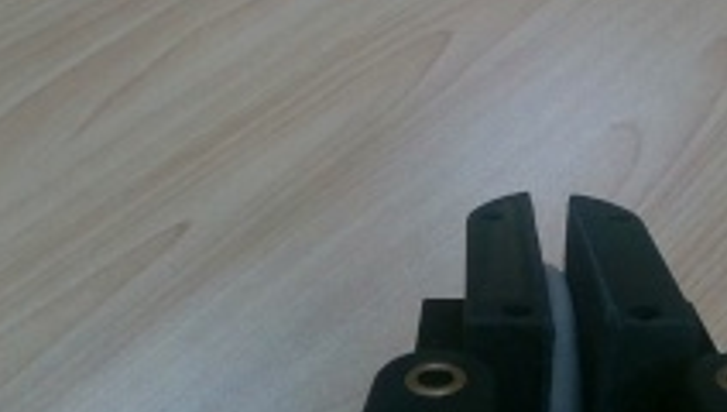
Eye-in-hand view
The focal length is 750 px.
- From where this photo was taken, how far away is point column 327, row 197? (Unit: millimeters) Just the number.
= 213
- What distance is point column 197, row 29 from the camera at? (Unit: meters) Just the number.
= 0.25
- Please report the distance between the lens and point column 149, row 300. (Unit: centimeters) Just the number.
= 20
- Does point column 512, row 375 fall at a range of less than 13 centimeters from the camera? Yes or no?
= Yes.
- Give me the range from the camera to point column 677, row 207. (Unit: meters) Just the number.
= 0.20
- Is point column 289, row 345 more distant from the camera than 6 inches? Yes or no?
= Yes.
